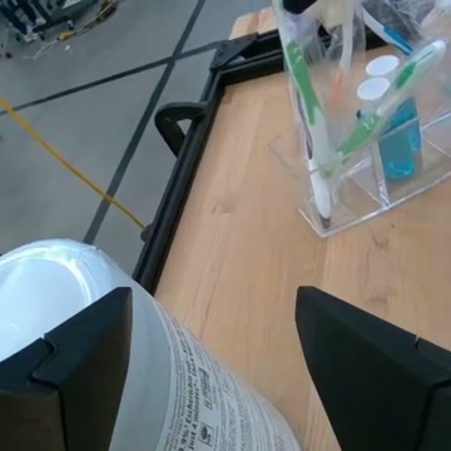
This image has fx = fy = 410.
relative position of the toothbrush at (424,62) wrt fingertips in gripper coords
(A) 15.3cm right; 6.9cm down; 19.0cm forward (B) 15.3cm left; 6.9cm down; 19.0cm forward (C) 15.3cm left; 6.9cm up; 19.0cm forward (D) 15.3cm right; 6.9cm up; 19.0cm forward
D
